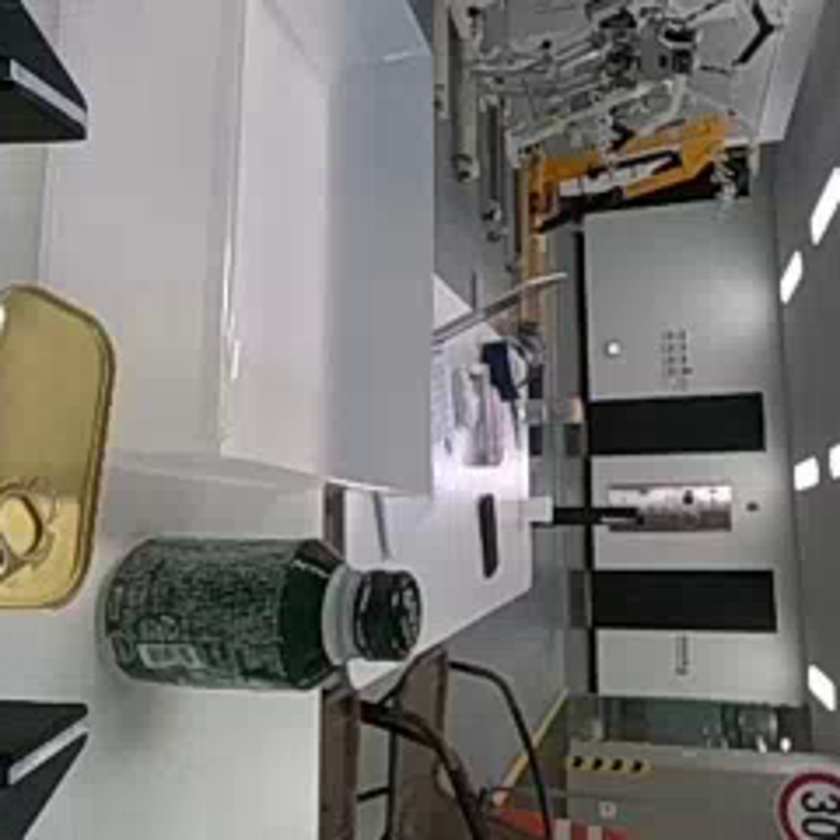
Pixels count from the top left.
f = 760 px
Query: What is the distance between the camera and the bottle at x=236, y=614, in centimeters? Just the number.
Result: 30.9
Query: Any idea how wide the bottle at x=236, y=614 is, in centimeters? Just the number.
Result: 6.1
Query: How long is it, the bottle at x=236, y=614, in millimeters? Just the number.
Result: 137
